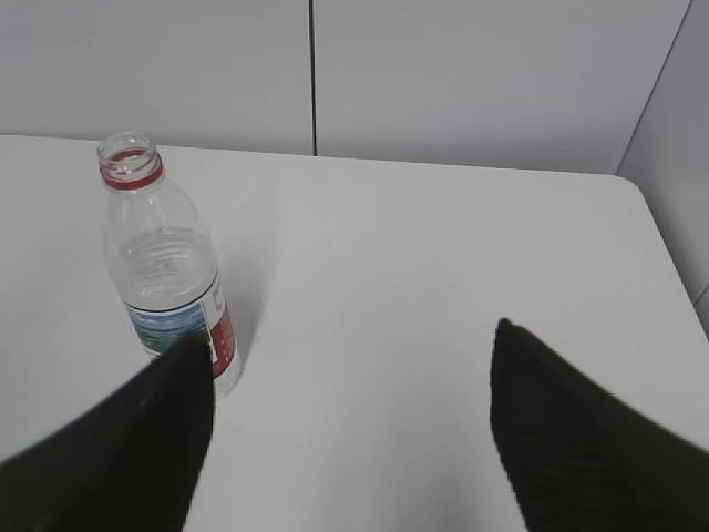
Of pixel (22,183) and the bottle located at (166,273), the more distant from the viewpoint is pixel (22,183).
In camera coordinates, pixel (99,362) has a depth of 45.0 cm.
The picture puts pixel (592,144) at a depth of 67.3 cm.
